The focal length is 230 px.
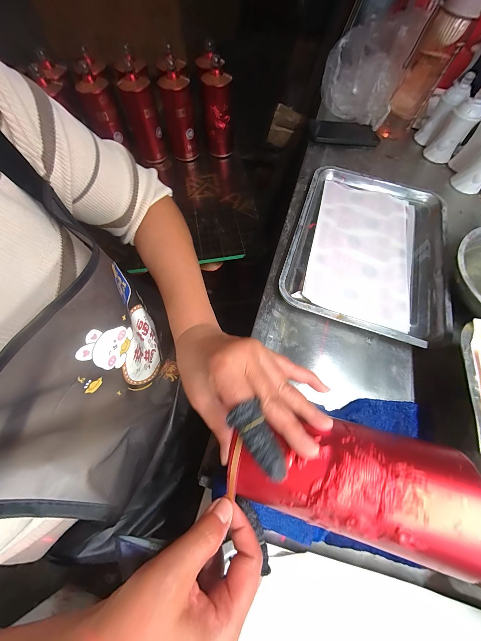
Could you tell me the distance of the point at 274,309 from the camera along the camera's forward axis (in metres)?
0.355

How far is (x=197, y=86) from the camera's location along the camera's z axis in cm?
65.9

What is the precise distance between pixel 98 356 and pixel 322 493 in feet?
0.659

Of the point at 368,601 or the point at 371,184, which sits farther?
the point at 371,184

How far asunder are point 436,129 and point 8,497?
0.871 metres

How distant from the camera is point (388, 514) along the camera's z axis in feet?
0.515

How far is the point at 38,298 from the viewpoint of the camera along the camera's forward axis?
0.168 metres

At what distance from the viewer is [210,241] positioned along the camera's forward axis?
60.1 centimetres

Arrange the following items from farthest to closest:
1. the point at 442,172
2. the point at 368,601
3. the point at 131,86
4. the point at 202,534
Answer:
the point at 131,86
the point at 442,172
the point at 368,601
the point at 202,534

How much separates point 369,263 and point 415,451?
1.010 ft

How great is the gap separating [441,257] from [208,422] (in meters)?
0.460

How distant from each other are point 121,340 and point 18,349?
7.9 cm

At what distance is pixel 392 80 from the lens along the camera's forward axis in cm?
53.2

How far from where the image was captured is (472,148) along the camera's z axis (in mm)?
489

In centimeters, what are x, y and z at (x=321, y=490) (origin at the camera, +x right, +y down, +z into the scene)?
(5.7, 12.1, 16.7)

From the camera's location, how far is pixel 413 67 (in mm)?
516

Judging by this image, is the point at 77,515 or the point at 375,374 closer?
the point at 77,515

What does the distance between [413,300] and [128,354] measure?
0.420m

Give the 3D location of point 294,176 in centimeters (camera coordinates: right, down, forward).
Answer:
(28.1, -75.1, 123.0)

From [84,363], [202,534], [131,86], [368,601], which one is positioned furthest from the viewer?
[131,86]

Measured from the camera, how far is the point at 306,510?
0.567 ft

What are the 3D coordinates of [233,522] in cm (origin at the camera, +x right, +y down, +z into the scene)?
(-0.6, 16.0, 18.6)

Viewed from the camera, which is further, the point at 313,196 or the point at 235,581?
the point at 313,196
